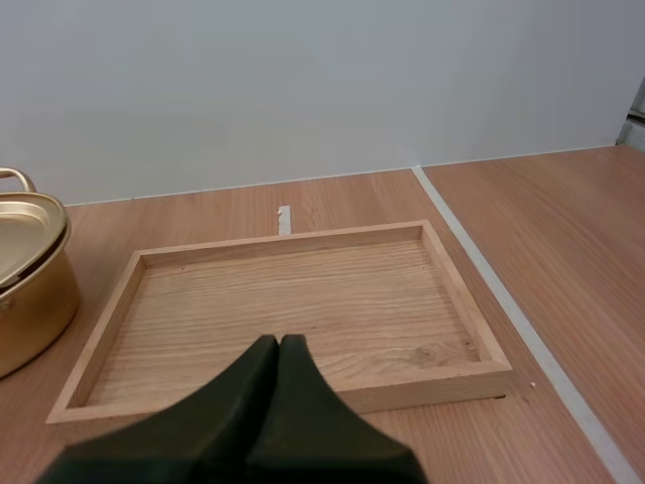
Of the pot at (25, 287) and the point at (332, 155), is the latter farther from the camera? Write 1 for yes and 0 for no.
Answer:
1
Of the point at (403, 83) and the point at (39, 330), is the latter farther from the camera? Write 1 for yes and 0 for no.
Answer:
0
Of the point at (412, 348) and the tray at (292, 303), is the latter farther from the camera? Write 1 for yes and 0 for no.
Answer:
1
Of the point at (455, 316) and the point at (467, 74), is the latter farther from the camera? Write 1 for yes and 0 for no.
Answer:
1
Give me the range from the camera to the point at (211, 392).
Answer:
76 mm.
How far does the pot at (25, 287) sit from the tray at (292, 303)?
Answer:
175 mm.
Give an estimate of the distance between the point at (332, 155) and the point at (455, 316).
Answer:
257 mm.
